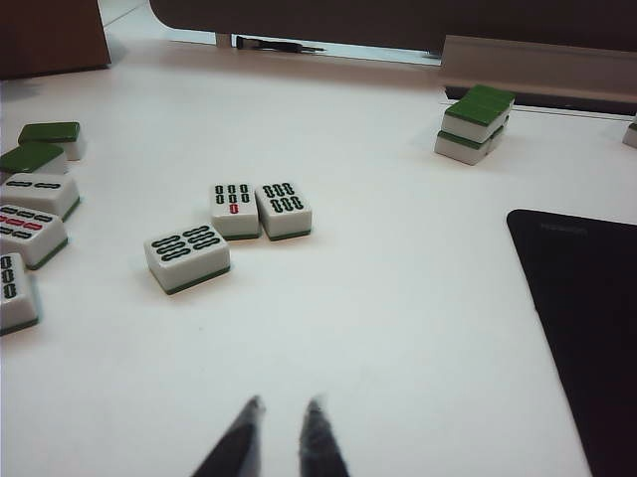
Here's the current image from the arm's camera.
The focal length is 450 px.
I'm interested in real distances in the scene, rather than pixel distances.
The distance of the point at x=25, y=200 from the point at x=71, y=145 is about 9.4 centimetres.
In this image, the depth of the point at x=70, y=133 is roughly 38.8 centimetres.
Along the camera's viewing axis, the point at x=561, y=408 is 23.3 centimetres out.
The point at x=85, y=372 appears at a camera distance of 23.0 centimetres.
Between the point at x=25, y=200 and the point at x=176, y=320, the more distant from the lens is the point at x=25, y=200.
